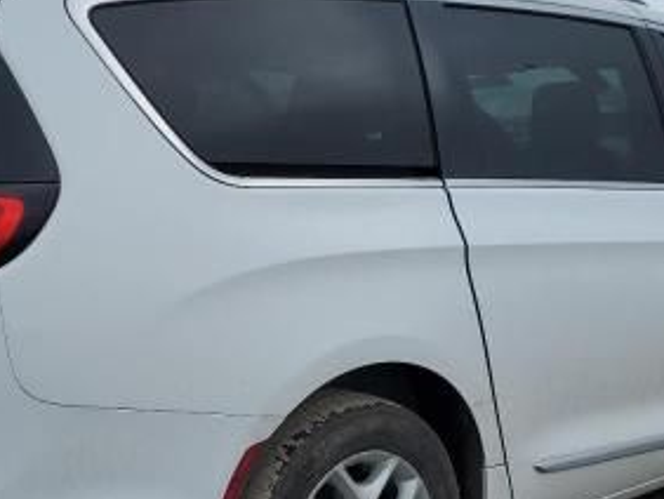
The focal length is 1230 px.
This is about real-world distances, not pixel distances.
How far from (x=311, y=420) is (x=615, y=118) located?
4.93ft

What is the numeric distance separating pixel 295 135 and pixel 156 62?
364 millimetres

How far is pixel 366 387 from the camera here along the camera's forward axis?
2888 millimetres

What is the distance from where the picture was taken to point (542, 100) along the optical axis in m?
3.43

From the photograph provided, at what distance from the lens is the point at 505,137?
10.6 ft

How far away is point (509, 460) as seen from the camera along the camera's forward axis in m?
3.09

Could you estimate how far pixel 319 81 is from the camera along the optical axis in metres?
2.85

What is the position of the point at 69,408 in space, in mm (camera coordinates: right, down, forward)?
(-488, 295, 2264)

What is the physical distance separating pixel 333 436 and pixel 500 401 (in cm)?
56

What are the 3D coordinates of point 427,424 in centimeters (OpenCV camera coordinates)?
(23, 42, 294)

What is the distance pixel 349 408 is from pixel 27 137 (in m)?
0.92

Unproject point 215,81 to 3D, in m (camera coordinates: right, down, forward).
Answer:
(-0.25, -0.35, 2.64)

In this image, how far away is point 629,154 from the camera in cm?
363

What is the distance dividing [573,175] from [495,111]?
33 centimetres

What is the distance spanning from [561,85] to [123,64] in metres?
1.48

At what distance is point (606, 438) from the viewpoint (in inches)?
133

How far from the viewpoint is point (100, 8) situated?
2.50m

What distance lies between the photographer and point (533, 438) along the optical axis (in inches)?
124
